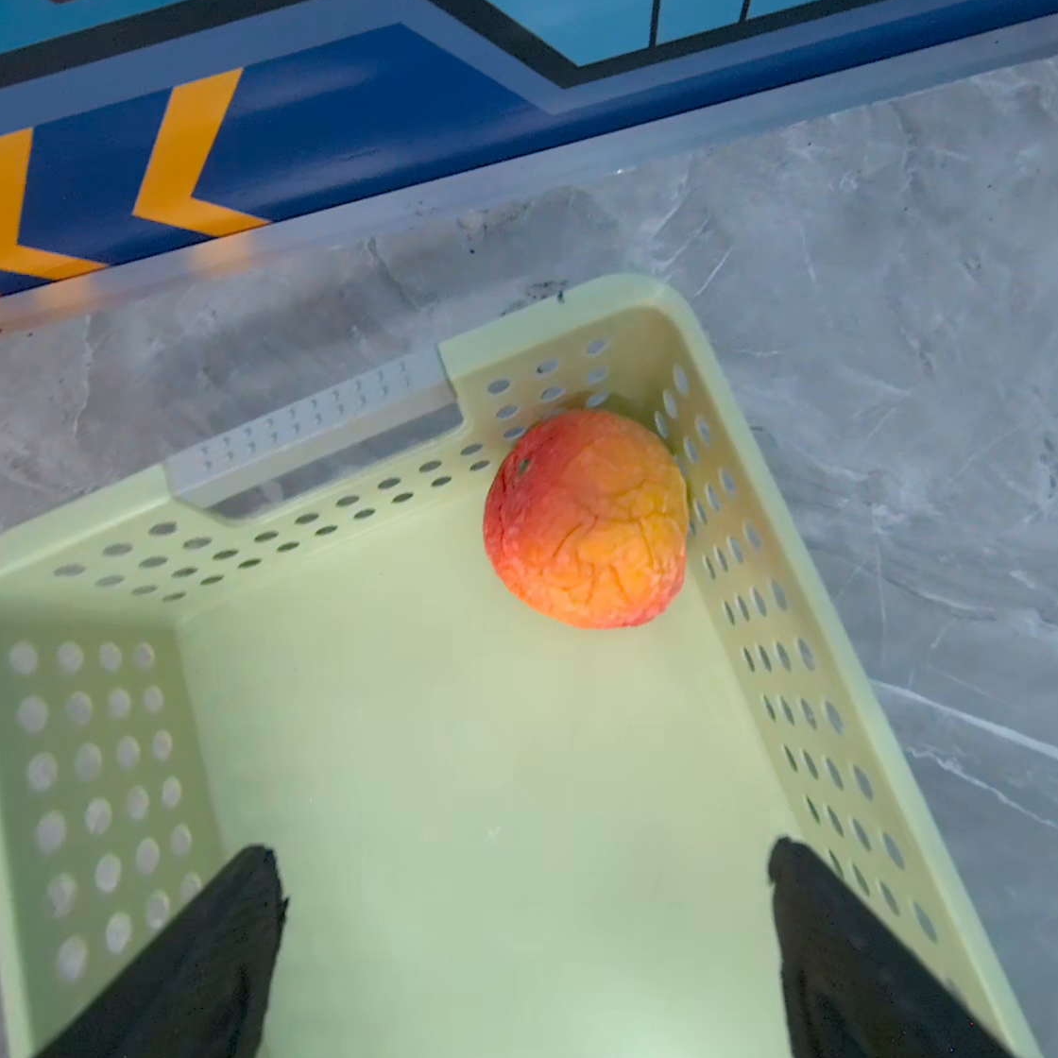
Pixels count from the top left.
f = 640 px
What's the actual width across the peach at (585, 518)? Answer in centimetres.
Maybe 6.3 centimetres.
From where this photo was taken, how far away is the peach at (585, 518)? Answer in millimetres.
It's 179 millimetres away.
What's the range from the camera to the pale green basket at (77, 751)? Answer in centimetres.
Maybe 18.6 centimetres.
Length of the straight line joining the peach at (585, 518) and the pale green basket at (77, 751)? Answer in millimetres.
Somewhere around 161 millimetres.
